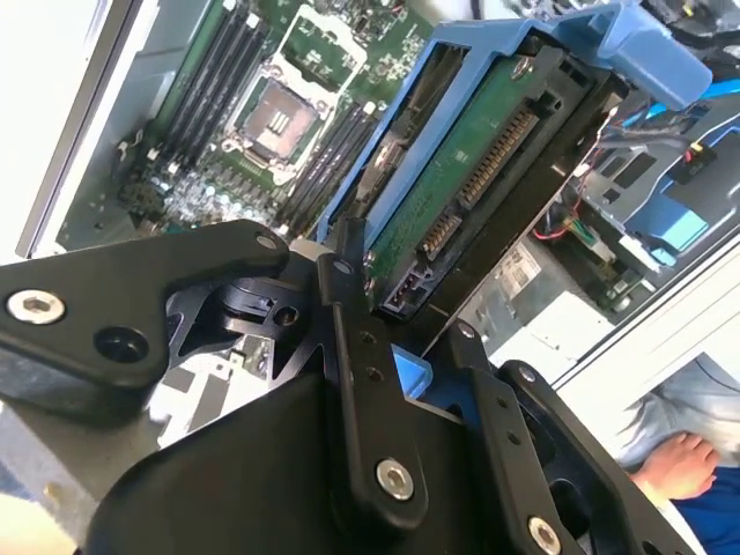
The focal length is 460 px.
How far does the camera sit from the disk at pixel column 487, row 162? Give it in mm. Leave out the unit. 113
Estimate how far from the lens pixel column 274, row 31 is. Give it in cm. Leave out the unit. 38.9
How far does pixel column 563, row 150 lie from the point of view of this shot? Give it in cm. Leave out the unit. 10.6
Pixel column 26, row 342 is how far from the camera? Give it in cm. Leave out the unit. 6.0
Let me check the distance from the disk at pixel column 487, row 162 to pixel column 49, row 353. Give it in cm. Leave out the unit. 9.7
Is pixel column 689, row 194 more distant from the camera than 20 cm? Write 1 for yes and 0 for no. 1
